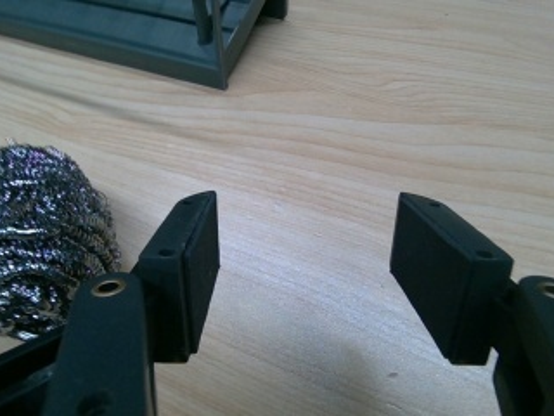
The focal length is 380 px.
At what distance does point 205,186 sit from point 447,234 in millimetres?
117

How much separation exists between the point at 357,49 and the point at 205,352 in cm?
20.4

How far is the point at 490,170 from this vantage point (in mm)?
173

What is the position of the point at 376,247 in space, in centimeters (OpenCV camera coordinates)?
(3.9, 1.5, 15.0)

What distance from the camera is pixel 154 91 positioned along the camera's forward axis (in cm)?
21.9

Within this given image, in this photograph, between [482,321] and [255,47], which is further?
[255,47]

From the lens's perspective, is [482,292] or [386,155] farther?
[386,155]

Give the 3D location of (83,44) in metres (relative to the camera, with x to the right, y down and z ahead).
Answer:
(-0.124, -0.105, 0.239)

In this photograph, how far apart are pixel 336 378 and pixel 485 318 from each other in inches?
2.39

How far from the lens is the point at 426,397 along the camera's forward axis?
0.115m

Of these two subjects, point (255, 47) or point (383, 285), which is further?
point (255, 47)

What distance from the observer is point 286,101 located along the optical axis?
0.686ft

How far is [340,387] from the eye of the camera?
0.387 feet

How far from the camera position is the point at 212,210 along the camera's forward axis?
0.095 metres

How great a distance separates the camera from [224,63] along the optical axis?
0.209 metres

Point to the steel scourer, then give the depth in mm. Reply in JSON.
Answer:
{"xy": [16, 238], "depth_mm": 104}

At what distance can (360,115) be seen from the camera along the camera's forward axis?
0.657ft

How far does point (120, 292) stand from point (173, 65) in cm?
18.6
